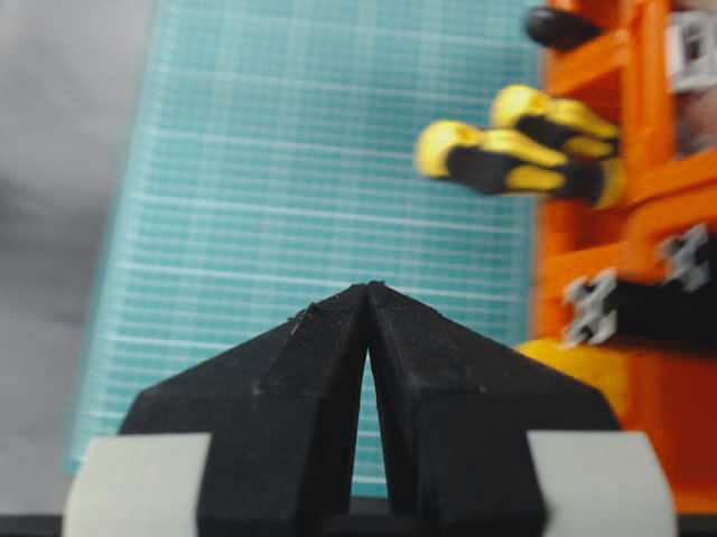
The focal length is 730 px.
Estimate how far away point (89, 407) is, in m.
0.455
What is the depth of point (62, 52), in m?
0.507
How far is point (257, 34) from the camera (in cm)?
50.8
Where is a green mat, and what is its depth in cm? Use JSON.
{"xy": [314, 168], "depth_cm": 49.2}
